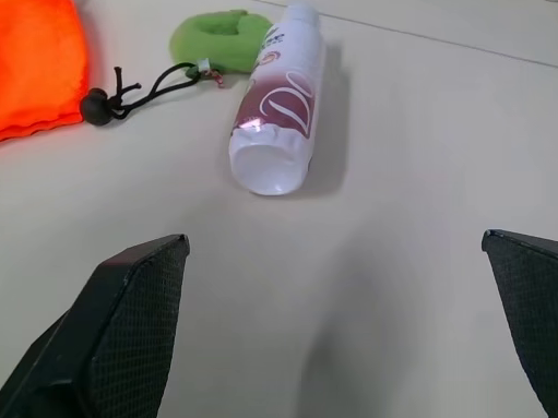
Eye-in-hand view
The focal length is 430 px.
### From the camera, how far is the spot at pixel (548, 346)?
7.3 centimeters.

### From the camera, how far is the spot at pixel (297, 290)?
15.5 centimeters.

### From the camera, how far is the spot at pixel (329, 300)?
15.1 centimeters.

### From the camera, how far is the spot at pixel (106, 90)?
25.9 centimeters.

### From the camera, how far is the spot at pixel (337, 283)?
15.6 centimeters.

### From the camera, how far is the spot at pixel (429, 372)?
12.9 centimeters.

